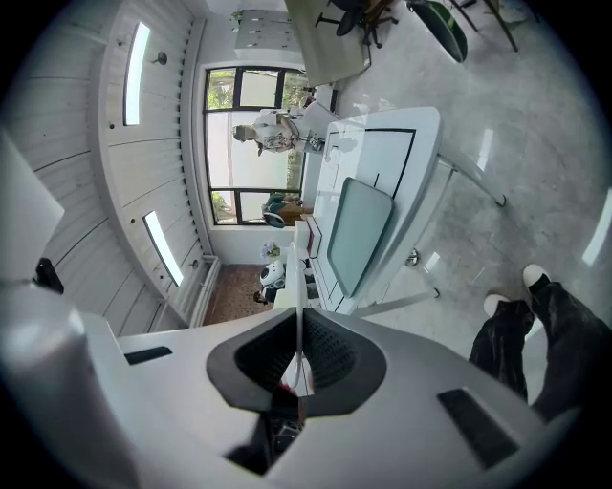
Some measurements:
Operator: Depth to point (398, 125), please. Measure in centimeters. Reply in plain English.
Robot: Relative to the camera, point (398, 125) sits at a depth of 22.9 centimeters.
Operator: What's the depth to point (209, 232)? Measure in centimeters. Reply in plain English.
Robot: The range from the camera to point (209, 232) is 323.6 centimeters.
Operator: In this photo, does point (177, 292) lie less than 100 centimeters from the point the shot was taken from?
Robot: No
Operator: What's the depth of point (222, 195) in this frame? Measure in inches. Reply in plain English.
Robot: Measured from the camera, point (222, 195) is 121.2 inches away.
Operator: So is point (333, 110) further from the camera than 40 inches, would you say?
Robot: Yes
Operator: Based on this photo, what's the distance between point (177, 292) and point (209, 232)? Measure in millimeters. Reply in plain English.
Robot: The segment joining point (177, 292) and point (209, 232) has a length of 1614 millimeters.
